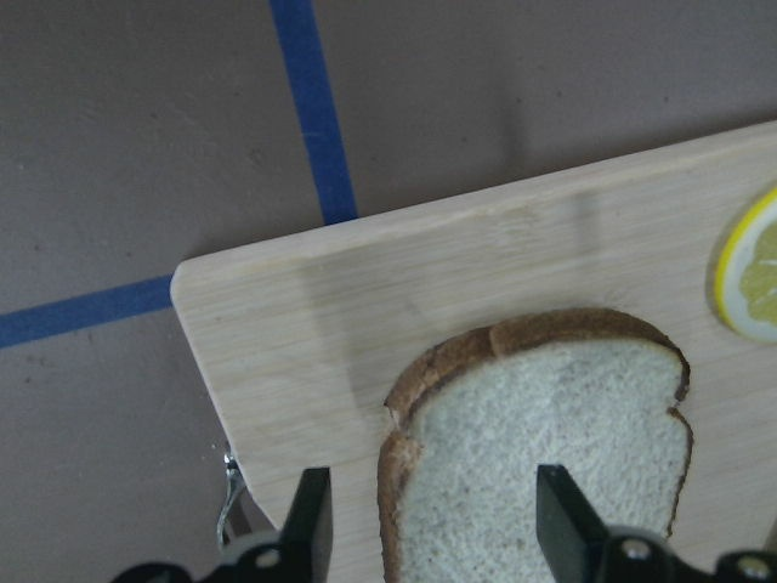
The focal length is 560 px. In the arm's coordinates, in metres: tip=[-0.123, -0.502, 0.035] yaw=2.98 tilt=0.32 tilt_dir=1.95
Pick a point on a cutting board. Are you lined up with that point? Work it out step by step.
Cutting board: at (306, 322)
Going straight down, the gripper lands at: (422, 466)
Error right in the image ≈ -0.031 m
Error up in the image ≈ 0.048 m
Image right, in the arm's axes = (cos(yaw), sin(yaw)) = (cos(2.98), sin(2.98)) = (-0.987, 0.161)
Image up, in the arm's axes = (-sin(yaw), cos(yaw)) = (-0.161, -0.987)
Move = error right × image right + error up × image up = -0.031 × (-0.987, 0.161) + 0.048 × (-0.161, -0.987) = (0.023, -0.052) m
Goal = tip + move = (-0.123, -0.502) + (0.023, -0.052) = (-0.100, -0.554) m
Length of the move = √(0.023² + (-0.052)²) = 0.057 m
Lined up (within 0.02 m)? 0.057 ≥ 0.02, so no
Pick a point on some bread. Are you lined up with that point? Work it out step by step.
Bread: at (578, 389)
Going straight down, the gripper lands at: (422, 466)
Error right in the image ≈ 0.047 m
Error up in the image ≈ 0.022 m
Image right, in the arm's axes = (cos(yaw), sin(yaw)) = (cos(2.98), sin(2.98)) = (-0.987, 0.161)
Image up, in the arm's axes = (-sin(yaw), cos(yaw)) = (-0.161, -0.987)
Move = error right × image right + error up × image up = 0.047 × (-0.987, 0.161) + 0.022 × (-0.161, -0.987) = (-0.050, -0.014) m
Goal = tip + move = (-0.123, -0.502) + (-0.050, -0.014) = (-0.173, -0.516) m
Length of the move = √((-0.050)² + (-0.014)²) = 0.052 m
Lined up (within 0.02 m)? 0.052 ≥ 0.02, so no
